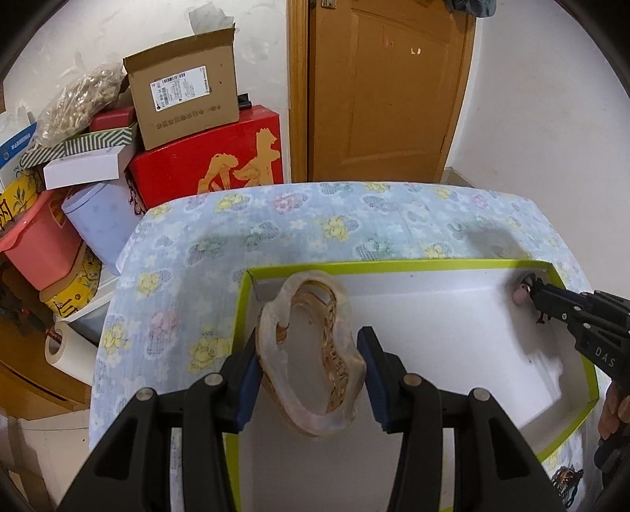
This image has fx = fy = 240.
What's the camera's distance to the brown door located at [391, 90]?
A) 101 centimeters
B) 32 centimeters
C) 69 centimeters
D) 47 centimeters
C

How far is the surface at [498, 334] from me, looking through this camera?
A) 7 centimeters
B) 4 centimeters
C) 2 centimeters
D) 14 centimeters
D

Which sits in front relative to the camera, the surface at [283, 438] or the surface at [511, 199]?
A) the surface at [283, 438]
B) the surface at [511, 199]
A

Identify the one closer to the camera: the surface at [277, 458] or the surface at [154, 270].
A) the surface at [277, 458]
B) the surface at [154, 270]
A

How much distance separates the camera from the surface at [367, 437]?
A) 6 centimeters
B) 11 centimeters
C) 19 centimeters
B

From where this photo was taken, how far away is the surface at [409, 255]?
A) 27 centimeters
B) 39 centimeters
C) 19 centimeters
C

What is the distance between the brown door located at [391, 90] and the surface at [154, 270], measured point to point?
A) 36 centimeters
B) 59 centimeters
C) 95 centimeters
C

